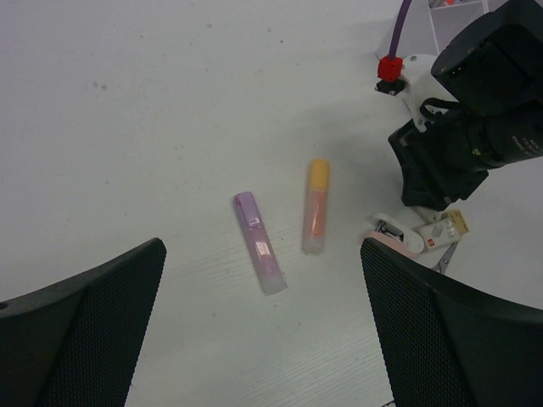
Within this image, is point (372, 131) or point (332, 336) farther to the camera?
point (372, 131)

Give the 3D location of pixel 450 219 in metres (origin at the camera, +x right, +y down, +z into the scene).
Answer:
(0.222, 0.017, 0.421)

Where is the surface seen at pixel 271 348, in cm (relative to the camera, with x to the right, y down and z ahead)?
(-0.5, 14.7, 34.0)

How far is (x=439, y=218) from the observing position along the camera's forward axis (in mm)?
423

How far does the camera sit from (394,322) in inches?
4.39

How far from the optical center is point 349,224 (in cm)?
40.8

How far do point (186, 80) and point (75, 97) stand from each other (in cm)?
13.5

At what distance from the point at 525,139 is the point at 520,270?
26.3cm

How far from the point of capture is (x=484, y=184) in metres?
0.473

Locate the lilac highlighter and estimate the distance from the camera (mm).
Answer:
[259, 242], 367 mm

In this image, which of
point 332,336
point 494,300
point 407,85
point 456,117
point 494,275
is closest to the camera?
point 494,300

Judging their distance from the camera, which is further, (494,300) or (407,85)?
(407,85)

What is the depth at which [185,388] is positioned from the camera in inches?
12.29

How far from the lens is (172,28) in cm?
46.6

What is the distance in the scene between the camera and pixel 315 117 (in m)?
0.457

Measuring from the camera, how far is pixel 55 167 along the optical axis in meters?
0.363

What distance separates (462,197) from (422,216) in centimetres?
8.5

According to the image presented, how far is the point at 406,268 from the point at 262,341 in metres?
0.270
